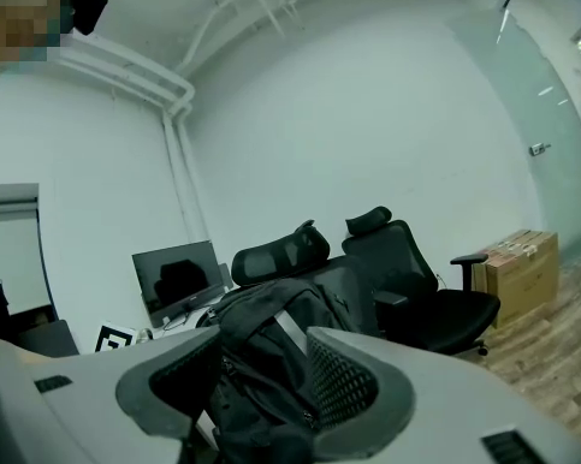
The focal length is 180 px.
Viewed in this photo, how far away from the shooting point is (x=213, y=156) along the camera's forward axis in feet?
5.728

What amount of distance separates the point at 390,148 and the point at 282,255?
1.322m

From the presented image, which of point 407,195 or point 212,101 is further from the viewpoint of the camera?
point 212,101

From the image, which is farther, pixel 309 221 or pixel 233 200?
pixel 233 200

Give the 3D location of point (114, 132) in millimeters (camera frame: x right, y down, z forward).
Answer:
(-1403, -857, 974)

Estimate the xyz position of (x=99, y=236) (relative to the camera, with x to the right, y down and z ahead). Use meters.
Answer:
(-1.156, 0.015, 0.746)

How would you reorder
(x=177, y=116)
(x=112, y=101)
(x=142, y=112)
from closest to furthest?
(x=112, y=101)
(x=142, y=112)
(x=177, y=116)

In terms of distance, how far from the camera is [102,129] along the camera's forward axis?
0.872 metres

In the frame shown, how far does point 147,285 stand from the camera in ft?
2.591

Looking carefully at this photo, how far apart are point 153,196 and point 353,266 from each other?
152.6cm

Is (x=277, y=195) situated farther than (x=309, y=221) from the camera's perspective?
Yes

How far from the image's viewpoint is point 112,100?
3.176 feet

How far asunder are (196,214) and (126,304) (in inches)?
39.98

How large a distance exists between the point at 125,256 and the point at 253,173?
50.06 inches

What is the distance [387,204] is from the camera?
54.83 inches

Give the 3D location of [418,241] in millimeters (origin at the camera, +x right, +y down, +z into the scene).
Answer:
(1016, 64, 1337)

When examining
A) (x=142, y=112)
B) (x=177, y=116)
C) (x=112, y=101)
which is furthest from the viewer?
(x=177, y=116)

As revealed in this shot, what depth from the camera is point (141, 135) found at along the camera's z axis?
1.235 meters

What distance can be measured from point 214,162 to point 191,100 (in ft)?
3.465

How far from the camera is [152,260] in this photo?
84.5 centimetres

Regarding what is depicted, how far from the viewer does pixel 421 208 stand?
1.316 meters

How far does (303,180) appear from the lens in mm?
1549

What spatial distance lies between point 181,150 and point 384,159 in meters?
1.977
